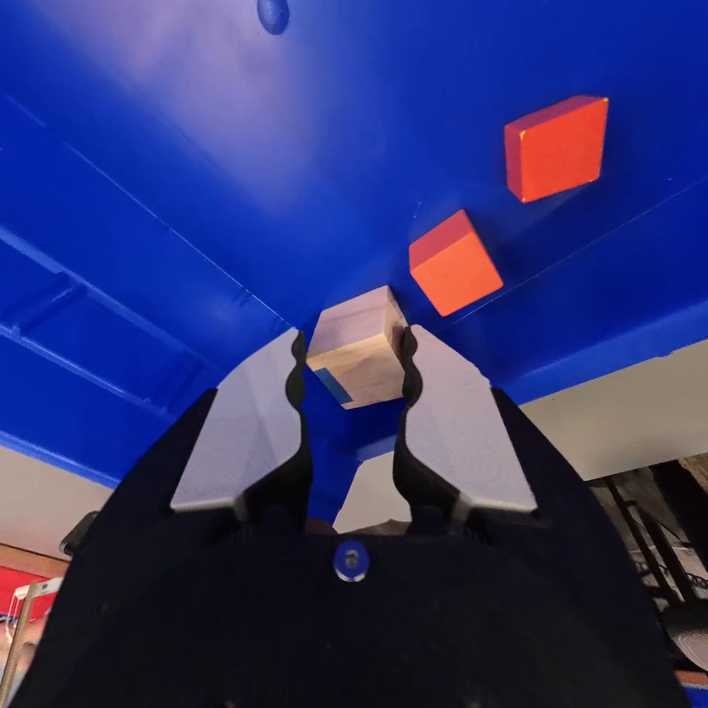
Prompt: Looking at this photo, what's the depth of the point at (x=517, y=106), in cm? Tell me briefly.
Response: The depth of the point at (x=517, y=106) is 9.5 cm.

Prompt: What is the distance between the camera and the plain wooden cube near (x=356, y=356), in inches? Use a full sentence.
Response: In this image, the depth of the plain wooden cube near (x=356, y=356) is roughly 5.0 in.

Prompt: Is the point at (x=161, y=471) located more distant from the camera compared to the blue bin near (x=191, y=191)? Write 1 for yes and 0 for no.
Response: 0

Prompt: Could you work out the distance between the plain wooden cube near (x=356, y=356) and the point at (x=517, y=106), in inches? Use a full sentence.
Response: A straight line from the plain wooden cube near (x=356, y=356) to the point at (x=517, y=106) would be 4.0 in long.

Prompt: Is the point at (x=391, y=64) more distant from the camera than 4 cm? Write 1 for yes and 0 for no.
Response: 1

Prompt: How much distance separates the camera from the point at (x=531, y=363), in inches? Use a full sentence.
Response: The z-distance from the camera to the point at (x=531, y=363) is 4.4 in.

